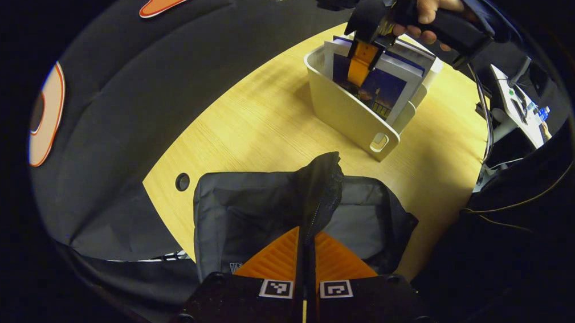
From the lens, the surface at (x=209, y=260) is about 28.1 cm away.
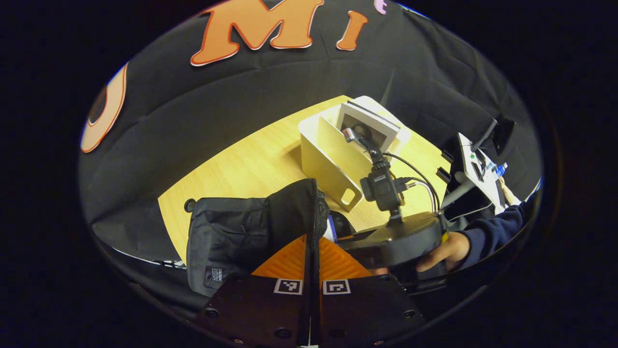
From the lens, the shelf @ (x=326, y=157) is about 34.4 cm away.
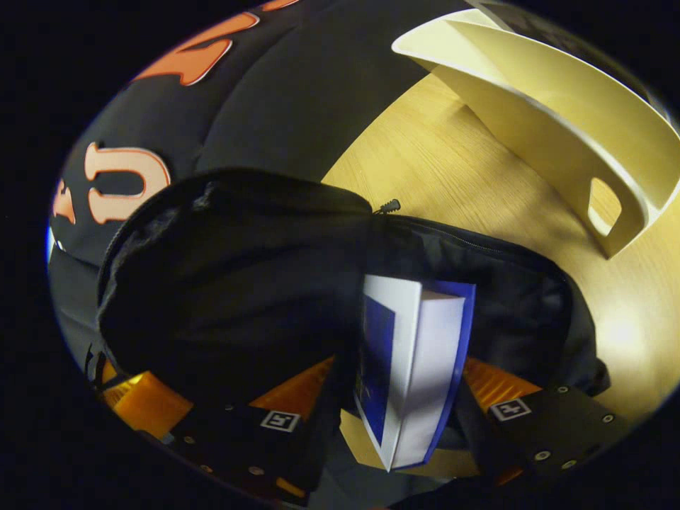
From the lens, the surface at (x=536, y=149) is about 10.6 cm away.
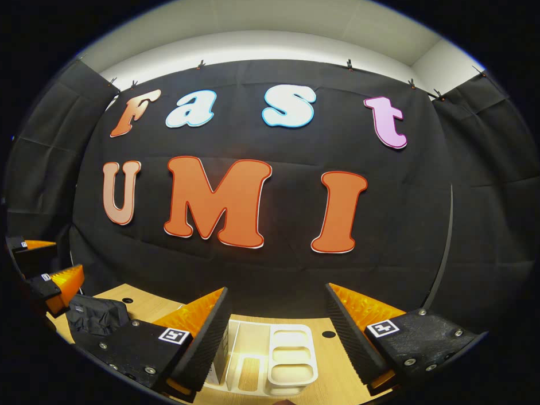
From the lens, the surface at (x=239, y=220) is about 57.6 cm away.
